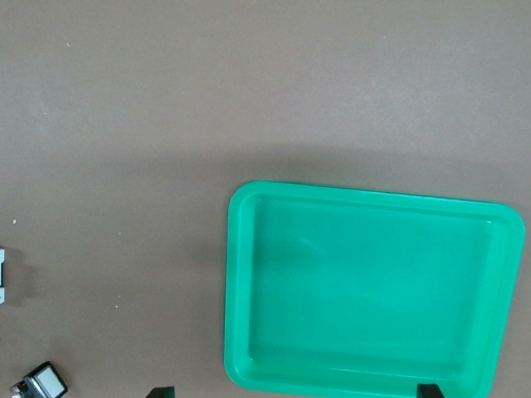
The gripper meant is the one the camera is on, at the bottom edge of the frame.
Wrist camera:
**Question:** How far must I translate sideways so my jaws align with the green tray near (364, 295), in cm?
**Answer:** 6.5 centimeters right, roughly.

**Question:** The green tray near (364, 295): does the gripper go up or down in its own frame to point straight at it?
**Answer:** Move the gripper down.

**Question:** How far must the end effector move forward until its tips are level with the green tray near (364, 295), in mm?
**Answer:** 338 millimeters.

